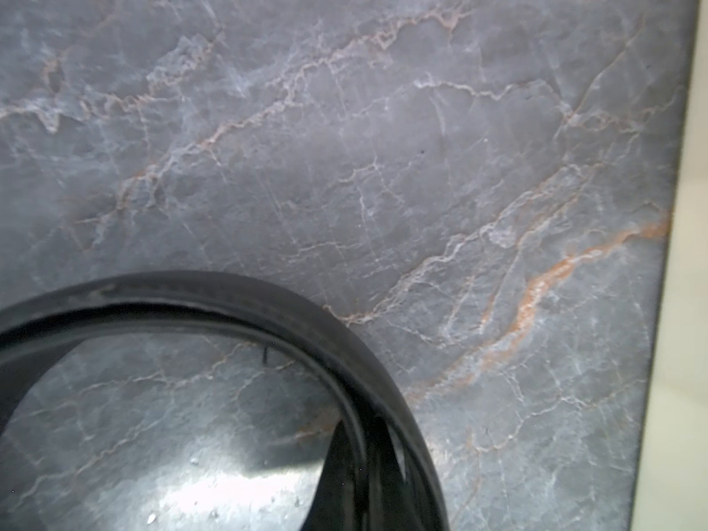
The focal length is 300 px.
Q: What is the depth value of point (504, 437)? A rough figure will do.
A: About 4 in.
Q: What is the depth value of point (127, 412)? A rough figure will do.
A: About 4 in.
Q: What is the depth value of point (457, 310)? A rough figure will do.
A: About 4 in.
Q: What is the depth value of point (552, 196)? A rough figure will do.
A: About 3 in.
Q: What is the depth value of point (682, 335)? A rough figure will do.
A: About 3 in.
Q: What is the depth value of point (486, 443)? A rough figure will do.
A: About 4 in.
